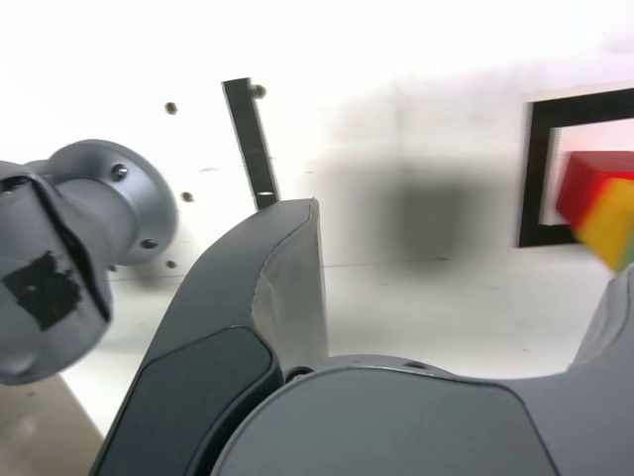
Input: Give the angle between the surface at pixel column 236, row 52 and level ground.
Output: about 0°
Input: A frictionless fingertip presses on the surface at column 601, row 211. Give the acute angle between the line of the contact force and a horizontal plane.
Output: about 6°
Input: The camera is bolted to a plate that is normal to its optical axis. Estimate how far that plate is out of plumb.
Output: about 59°
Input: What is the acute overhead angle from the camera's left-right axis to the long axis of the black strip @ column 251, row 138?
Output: about 79°
